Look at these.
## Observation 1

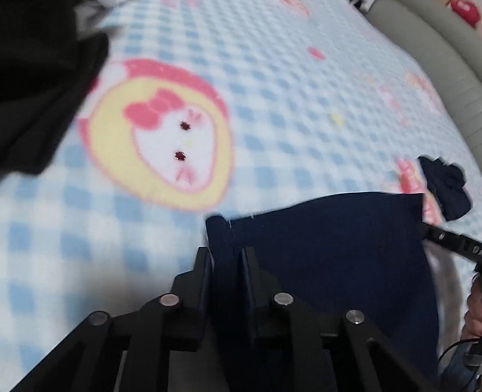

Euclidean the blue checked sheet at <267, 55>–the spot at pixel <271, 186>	18.3 cm
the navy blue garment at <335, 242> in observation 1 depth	15.4 cm
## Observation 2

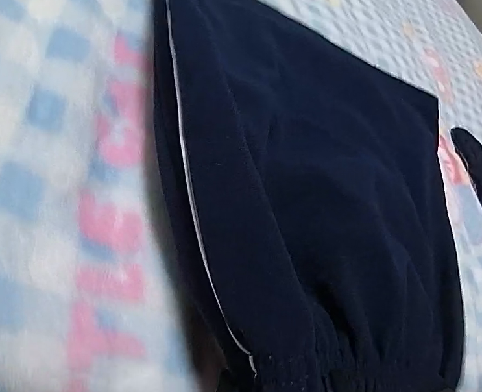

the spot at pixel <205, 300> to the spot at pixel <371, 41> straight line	37.5 cm
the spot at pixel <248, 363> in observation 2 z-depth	11.3 cm
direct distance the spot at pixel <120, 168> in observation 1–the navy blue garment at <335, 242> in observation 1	14.5 cm
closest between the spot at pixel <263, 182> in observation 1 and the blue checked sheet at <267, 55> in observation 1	the spot at pixel <263, 182> in observation 1
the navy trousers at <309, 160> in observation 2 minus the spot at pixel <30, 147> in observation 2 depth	7.9 cm
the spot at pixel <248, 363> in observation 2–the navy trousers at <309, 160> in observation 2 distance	10.4 cm
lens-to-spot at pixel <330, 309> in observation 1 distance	12.9 cm
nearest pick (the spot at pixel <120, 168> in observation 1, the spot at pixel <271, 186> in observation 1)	the spot at pixel <120, 168> in observation 1
